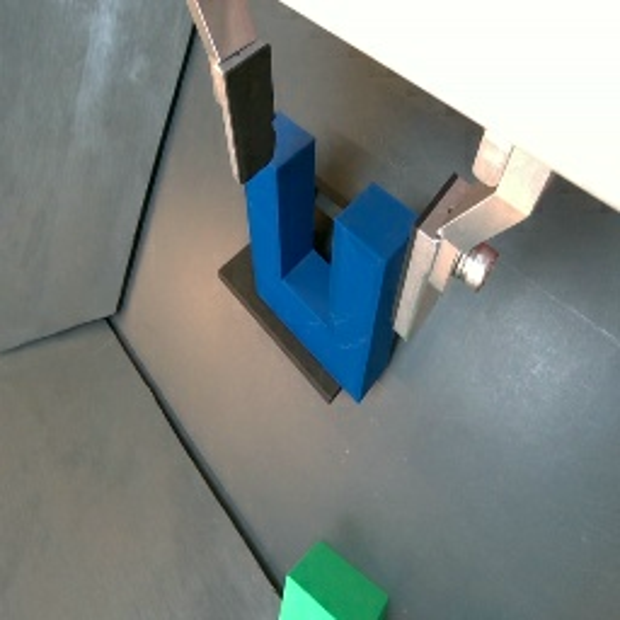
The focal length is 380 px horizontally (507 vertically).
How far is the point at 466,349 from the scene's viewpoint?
23.3 cm

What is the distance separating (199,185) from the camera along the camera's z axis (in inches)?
14.04

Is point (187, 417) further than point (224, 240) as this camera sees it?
Yes

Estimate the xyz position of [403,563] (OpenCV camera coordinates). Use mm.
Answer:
(69, 132, 259)

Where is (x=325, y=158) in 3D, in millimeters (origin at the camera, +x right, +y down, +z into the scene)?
(17, -85, 283)

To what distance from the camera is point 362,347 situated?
20.7 centimetres

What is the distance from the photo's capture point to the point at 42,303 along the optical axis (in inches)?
16.33

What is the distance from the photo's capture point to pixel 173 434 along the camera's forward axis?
1.232 feet

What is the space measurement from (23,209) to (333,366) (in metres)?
0.350

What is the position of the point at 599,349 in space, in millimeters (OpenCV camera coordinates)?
(156, 16, 198)

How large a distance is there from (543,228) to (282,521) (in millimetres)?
250

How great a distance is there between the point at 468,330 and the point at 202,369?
240 millimetres

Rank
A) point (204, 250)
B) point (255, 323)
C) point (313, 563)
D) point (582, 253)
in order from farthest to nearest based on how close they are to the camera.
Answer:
point (204, 250) → point (255, 323) → point (313, 563) → point (582, 253)

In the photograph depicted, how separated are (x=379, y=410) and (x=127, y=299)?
30.5 cm

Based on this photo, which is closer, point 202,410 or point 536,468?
point 536,468

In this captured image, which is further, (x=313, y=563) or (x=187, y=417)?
(x=187, y=417)

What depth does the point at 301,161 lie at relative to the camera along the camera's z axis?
0.673 ft

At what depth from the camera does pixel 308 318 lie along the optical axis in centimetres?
23.8

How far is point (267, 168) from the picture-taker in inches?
7.80

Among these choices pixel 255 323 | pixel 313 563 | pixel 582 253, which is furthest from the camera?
pixel 255 323

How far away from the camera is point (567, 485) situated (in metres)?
0.207

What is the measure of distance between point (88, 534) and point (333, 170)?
318mm

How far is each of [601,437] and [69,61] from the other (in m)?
0.459
